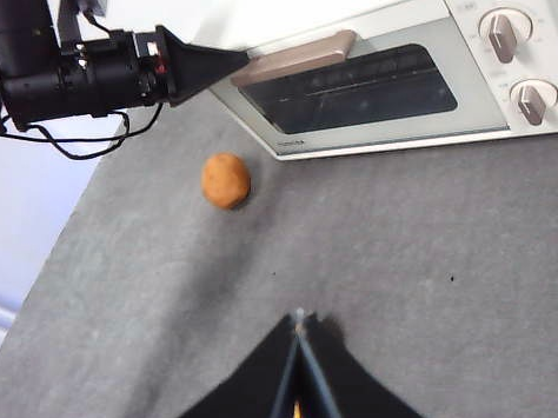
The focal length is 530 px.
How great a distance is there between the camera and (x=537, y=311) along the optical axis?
1.357 ft

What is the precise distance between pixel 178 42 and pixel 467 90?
0.26 meters

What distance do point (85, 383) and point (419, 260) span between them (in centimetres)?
48.0

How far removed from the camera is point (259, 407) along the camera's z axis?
0.278 ft

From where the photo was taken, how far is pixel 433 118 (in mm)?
506

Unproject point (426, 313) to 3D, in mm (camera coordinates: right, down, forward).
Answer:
(133, 95, 470)

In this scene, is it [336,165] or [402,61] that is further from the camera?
[336,165]

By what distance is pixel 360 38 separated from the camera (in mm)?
444

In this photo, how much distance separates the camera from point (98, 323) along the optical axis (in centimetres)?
77.1

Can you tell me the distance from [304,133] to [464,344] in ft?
0.97

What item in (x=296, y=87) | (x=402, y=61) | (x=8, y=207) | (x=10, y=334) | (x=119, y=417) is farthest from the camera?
(x=8, y=207)

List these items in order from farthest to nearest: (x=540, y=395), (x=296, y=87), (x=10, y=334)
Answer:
1. (x=10, y=334)
2. (x=296, y=87)
3. (x=540, y=395)

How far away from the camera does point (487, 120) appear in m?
0.48

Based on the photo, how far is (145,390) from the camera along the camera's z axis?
25.14 inches

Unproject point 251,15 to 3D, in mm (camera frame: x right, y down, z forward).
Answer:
(-27, -188, 525)

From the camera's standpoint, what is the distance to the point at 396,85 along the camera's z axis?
0.48 meters

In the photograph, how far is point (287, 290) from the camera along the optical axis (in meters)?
0.59

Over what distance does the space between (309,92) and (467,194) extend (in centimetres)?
18.9

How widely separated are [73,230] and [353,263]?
0.61 m

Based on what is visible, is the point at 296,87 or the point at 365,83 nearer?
the point at 365,83

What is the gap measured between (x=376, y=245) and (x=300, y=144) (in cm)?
16.4

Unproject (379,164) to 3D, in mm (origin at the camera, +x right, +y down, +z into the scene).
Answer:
(115, -51, 605)

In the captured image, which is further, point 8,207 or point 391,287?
point 8,207
